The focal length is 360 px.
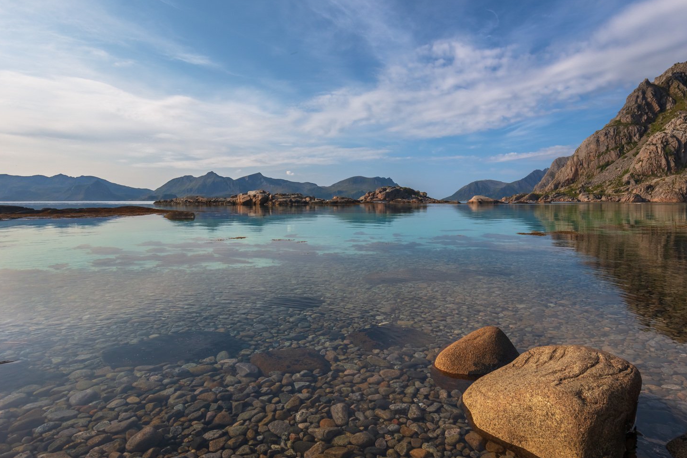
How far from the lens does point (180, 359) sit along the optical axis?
1257 centimetres

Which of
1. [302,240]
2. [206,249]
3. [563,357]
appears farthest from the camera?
[302,240]

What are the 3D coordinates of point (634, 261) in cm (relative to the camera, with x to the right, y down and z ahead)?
(2425, 275, 2782)

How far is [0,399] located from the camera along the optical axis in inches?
405

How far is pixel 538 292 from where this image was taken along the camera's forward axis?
1965 cm

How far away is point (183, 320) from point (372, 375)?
972 centimetres

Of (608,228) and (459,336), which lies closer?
(459,336)

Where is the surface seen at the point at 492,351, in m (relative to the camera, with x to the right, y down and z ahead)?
(4.82, 3.94, 11.19)

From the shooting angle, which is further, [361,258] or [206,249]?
[206,249]

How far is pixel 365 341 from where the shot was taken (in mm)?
13676

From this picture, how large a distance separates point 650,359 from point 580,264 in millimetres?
18640

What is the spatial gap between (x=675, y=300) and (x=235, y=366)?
21.3 meters

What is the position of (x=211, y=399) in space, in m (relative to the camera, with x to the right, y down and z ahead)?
(-3.44, 4.52, 9.97)

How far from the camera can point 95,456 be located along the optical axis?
7.91m

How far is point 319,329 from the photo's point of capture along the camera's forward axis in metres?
15.1

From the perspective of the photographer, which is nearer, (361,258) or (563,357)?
(563,357)

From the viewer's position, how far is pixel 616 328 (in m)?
13.7

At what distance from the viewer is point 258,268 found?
93.2 ft

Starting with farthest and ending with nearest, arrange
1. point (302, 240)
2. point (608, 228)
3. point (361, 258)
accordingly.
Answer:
1. point (608, 228)
2. point (302, 240)
3. point (361, 258)

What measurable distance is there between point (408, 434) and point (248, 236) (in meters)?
48.2

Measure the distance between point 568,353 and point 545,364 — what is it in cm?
66

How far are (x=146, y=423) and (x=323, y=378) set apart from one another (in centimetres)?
448

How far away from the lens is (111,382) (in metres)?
11.1
